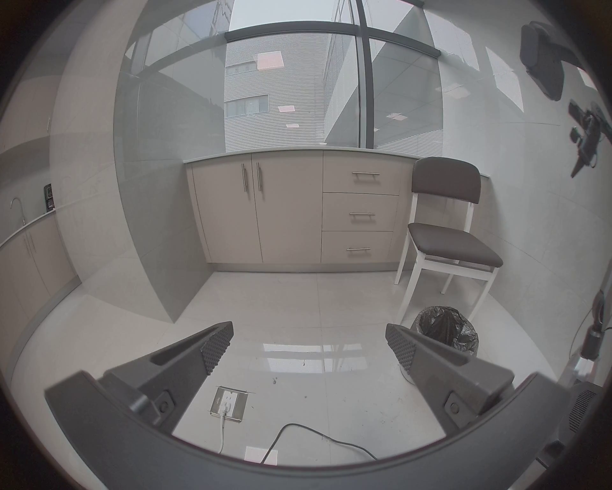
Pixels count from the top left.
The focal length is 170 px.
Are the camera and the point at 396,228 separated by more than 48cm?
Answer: yes
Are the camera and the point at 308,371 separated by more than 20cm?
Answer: yes
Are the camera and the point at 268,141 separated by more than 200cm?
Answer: no
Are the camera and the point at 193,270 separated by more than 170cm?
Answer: no
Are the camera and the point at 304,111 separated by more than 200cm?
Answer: no
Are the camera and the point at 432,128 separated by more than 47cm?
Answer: yes
